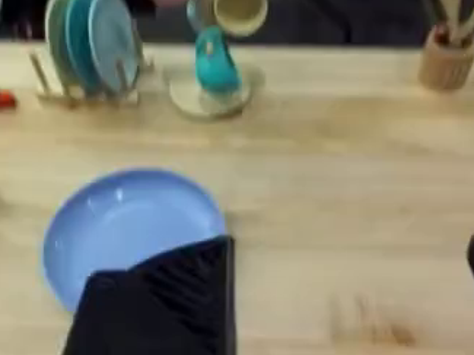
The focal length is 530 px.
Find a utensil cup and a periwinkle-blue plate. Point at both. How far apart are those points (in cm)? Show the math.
Utensil cup: at (449, 60), depth ~ 61.4 cm
Periwinkle-blue plate: at (127, 222), depth ~ 54.8 cm
Offset across the image ~ 40.4 cm
Depth offset = 61.4 - 54.8 = 6.6 cm
Straight-line distance = sqrt(offset across the image**2 + depth offset**2) = sqrt(40.4**2 + 6.6**2) = 40.9 cm
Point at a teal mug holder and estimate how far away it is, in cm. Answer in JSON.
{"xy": [215, 60], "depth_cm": 58.1}
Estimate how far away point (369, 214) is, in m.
0.55
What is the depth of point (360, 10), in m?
2.18
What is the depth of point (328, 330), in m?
0.48
